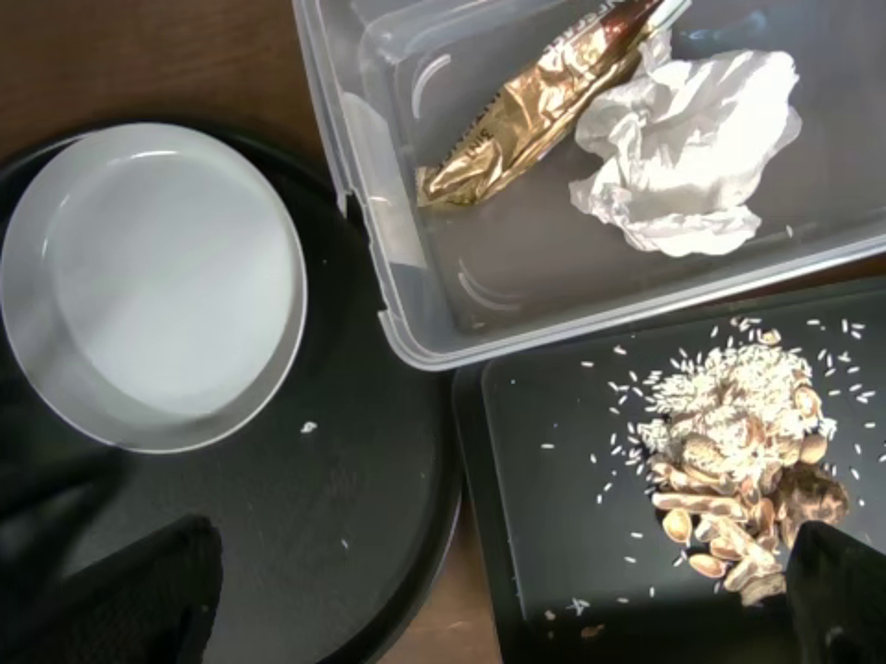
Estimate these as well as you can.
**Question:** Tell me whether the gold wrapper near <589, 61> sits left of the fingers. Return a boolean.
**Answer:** false

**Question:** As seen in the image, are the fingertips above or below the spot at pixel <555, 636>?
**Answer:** In the image, the fingertips are above the spot at pixel <555, 636>.

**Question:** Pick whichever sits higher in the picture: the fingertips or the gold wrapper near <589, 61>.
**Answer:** In the picture, the gold wrapper near <589, 61> appears higher than the fingertips.

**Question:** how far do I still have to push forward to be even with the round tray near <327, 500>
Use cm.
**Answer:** 20.7 cm more.

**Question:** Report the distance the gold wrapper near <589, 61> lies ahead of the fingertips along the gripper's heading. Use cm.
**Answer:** 26.0 cm more.

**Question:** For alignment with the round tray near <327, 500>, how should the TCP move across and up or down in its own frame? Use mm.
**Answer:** Move 103 mm left and 167 mm down.

